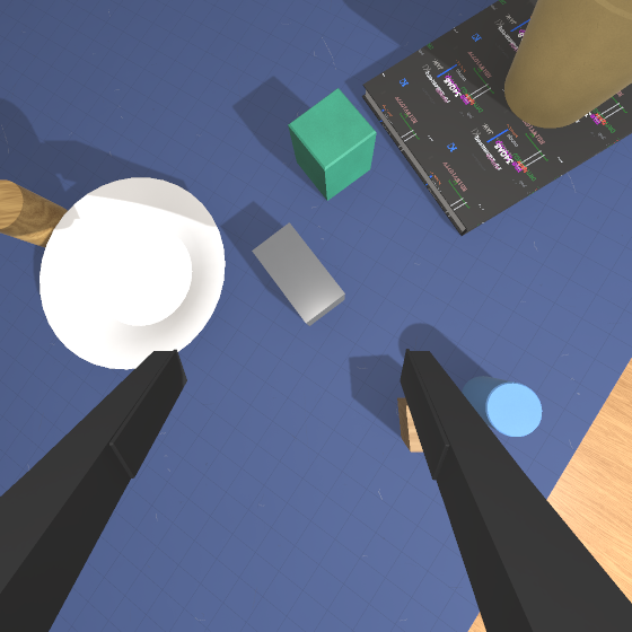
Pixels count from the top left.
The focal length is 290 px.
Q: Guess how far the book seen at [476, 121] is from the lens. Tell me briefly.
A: 206 millimetres, roughly.
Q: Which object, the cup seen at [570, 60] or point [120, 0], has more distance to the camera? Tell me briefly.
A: The more distant is point [120, 0].
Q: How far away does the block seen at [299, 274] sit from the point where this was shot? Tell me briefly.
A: Around 191 millimetres.
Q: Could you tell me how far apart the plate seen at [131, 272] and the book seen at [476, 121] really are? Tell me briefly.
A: About 280 millimetres, straight-line.
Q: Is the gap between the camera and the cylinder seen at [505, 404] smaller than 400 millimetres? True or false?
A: True.
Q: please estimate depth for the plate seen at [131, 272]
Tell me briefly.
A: Looks like 224 millimetres.
